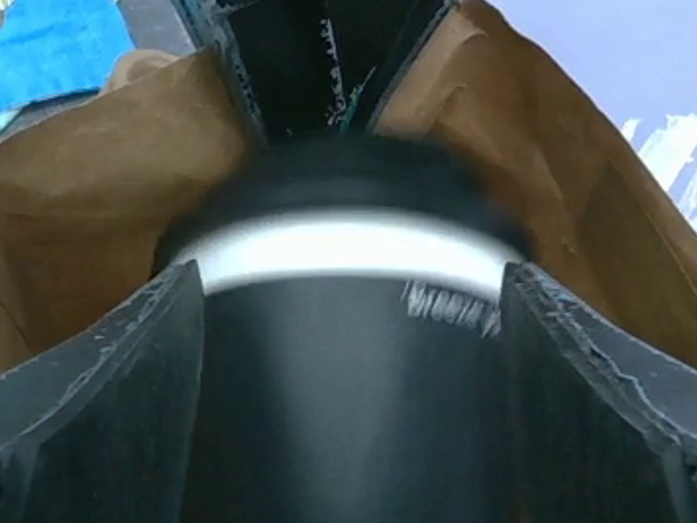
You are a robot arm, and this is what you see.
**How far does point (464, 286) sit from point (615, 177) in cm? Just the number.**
6.9

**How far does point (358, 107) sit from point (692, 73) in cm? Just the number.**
58.6

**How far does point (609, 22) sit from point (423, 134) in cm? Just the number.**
62.4

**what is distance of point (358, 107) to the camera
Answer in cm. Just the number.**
20.7

